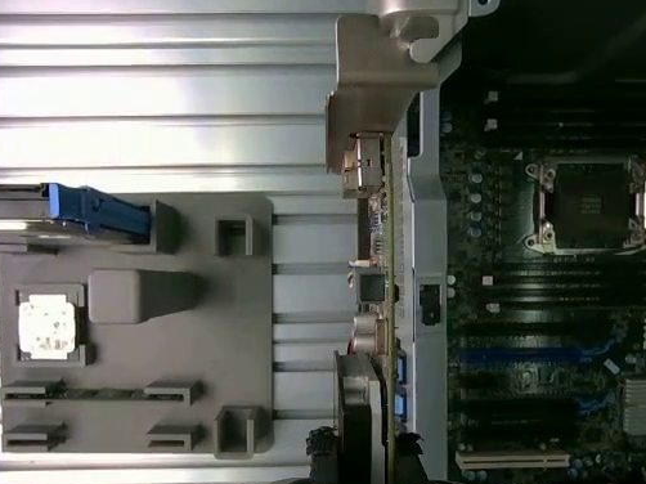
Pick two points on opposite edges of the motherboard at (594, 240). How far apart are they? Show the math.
Real size ≈ 30.7 cm
Endpoints: (594, 88), (596, 478)
Apparent size = √((596 − 594)² + (478 − 88)²) = 390 px
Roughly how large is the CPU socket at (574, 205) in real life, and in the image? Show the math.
Real size ≈ 8.4 cm
Endpoints: (535, 205), (642, 205)
Apparent size = 642 − 535 = 107 px
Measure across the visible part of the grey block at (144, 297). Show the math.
Real size ≈ 2.7 cm
Endpoints: (144, 270), (144, 321)
Apparent size = 321 − 270 = 51 px
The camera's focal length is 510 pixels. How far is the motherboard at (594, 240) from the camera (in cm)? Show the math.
Distance = focal length × real size / apparent size = 510 × 30.7 / 390 = 40.1 cm
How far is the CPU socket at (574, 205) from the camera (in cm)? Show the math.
Distance = focal length × real size / apparent size = 510 × 8.4 / 107 = 40.0 cm
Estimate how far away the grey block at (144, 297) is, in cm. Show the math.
Distance = focal length × real size / apparent size = 510 × 2.7 / 51 = 27.0 cm
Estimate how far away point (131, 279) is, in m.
0.26
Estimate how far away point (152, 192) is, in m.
0.41
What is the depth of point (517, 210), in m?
0.39
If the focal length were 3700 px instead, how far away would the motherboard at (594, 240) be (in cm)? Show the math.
Distance = focal length × real size / apparent size = 3700 × 30.7 / 390 = 291.3 cm
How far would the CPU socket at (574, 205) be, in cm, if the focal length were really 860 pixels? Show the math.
Distance = focal length × real size / apparent size = 860 × 8.4 / 107 = 67.5 cm
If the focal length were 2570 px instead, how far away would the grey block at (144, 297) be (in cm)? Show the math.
Distance = focal length × real size / apparent size = 2570 × 2.7 / 51 = 136.1 cm
